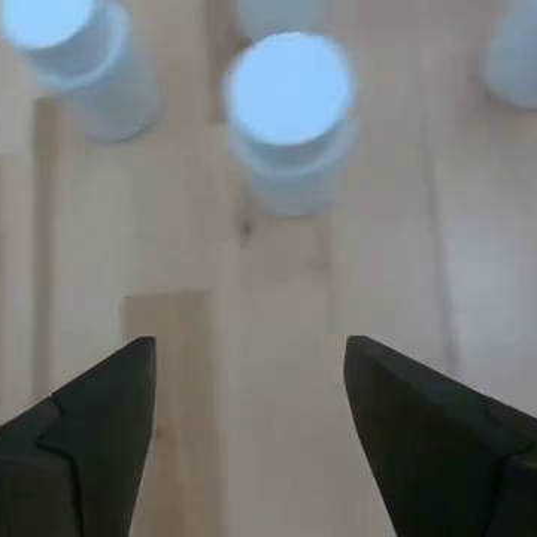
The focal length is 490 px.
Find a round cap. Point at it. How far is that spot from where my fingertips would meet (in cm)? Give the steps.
Where the fingertips would meet: at (252, 353), depth ≈ 10.9 cm
Round cap: at (288, 84), depth ≈ 13.8 cm
Ahead = object depth - fingertip depth = 13.8 - 10.9 = 2.9 cm
Right of the fingertips ≈ 1.3 cm
Down from the fingertips ≈ -7.2 cm
Total distance = √(ahead² + right² + down²) = √(2.9² + 1.3² + (-7.2)²) = 7.9 cm
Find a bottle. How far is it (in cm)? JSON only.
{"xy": [70, 35], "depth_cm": 15.6}
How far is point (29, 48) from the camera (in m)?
0.160
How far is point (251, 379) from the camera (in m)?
0.197
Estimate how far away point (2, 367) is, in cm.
21.8
